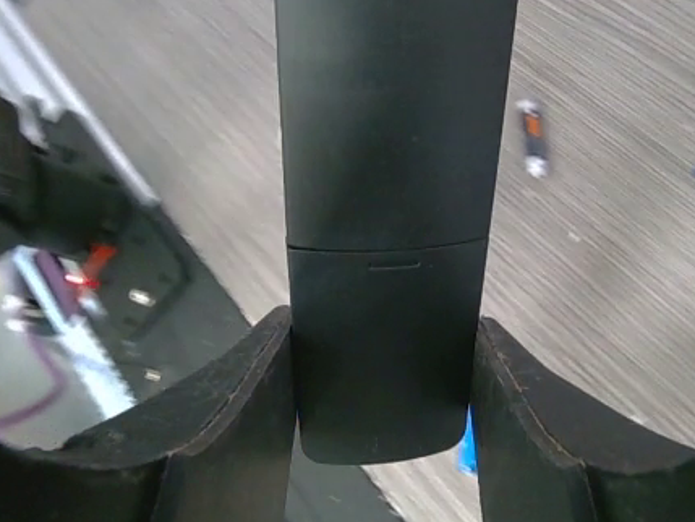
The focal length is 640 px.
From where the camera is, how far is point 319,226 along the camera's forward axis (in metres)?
0.110

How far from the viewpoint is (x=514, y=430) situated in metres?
0.090

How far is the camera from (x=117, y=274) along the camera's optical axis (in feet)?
1.514

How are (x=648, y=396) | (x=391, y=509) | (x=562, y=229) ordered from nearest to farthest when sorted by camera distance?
(x=648, y=396) < (x=562, y=229) < (x=391, y=509)

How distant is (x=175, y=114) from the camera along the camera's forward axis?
0.468 metres

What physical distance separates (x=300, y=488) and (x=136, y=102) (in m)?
0.306

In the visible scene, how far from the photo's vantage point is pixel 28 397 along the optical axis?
1.615 feet

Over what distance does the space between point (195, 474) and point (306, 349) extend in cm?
5.3

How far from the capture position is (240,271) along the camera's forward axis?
0.420m

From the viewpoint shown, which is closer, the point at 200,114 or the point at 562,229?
the point at 562,229

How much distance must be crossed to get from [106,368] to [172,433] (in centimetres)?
41.2

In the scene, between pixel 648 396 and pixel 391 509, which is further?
pixel 391 509

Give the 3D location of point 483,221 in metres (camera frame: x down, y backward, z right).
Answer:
(-0.007, -0.115, 0.025)

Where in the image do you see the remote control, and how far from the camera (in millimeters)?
(397, 104), 100 millimeters

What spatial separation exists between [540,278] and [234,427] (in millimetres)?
266

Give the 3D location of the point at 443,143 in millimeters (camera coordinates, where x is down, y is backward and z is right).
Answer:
(-19, -104, 16)

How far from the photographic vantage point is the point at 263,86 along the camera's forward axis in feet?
1.421

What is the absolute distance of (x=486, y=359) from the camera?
0.116 m
